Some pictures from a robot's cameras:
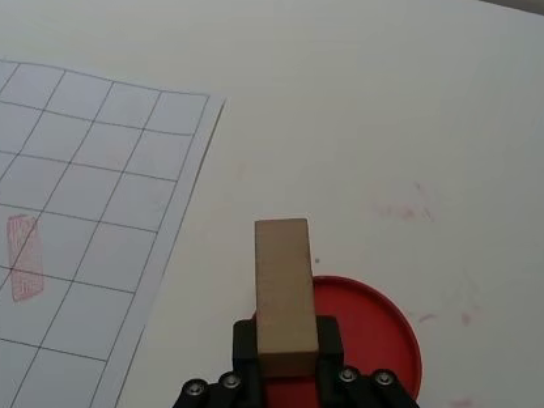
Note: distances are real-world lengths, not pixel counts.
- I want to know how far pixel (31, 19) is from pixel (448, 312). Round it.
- 25 cm
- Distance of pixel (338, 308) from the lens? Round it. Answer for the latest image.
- 18 cm
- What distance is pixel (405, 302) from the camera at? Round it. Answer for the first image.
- 20 cm
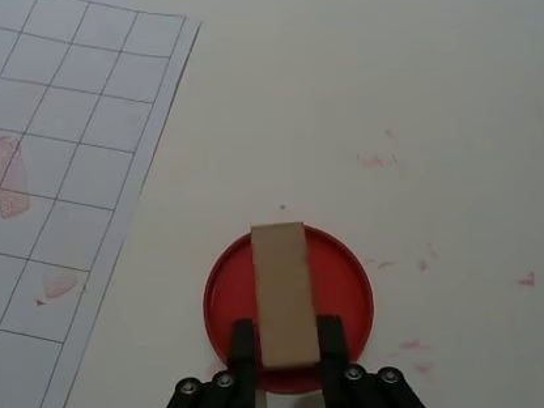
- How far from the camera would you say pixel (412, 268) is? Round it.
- 20 cm
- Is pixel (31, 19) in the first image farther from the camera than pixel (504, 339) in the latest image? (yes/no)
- Yes
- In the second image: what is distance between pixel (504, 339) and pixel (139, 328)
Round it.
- 14 cm
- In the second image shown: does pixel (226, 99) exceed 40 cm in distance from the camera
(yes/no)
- No
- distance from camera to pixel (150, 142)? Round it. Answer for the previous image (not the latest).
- 23 cm
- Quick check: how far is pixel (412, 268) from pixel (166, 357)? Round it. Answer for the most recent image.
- 10 cm
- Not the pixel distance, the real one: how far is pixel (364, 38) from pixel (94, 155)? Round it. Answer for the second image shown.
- 13 cm
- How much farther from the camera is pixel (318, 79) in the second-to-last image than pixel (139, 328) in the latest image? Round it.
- 6 cm
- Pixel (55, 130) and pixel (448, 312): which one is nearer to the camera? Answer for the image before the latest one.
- Pixel (448, 312)
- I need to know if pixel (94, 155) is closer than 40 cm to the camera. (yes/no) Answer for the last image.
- Yes
